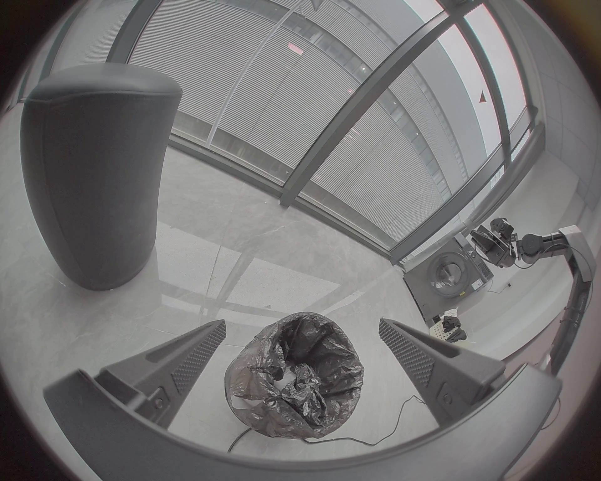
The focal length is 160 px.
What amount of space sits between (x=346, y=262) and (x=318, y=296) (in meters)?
0.456

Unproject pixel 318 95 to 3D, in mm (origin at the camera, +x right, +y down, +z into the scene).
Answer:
(102, -838, 723)

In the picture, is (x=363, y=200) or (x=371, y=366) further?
(x=363, y=200)

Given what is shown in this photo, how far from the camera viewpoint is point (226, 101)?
27.20 inches

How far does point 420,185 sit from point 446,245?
2.287ft

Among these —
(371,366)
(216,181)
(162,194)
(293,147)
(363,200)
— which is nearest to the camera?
(162,194)

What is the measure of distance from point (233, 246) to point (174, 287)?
274 millimetres

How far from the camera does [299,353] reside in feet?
0.918

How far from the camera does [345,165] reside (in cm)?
104.4

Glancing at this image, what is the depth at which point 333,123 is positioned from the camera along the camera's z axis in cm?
80.1

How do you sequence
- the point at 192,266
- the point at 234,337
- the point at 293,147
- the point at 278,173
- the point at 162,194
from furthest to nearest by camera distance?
the point at 278,173, the point at 293,147, the point at 162,194, the point at 192,266, the point at 234,337

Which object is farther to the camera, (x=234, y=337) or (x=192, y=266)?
(x=192, y=266)

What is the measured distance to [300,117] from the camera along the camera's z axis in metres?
0.817

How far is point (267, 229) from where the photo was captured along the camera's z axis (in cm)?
81.6

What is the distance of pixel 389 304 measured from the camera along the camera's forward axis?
42.89 inches

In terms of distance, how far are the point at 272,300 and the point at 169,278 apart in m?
0.351

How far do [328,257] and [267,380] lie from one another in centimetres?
85.1

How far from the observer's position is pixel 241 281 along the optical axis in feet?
1.791

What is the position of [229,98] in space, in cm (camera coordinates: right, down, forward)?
(-40.1, -81.2, 68.2)

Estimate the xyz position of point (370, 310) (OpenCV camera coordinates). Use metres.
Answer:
(0.425, 0.415, 0.894)

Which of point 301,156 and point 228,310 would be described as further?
point 301,156

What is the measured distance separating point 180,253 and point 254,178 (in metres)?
0.705

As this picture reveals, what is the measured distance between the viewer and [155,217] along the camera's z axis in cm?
32.9
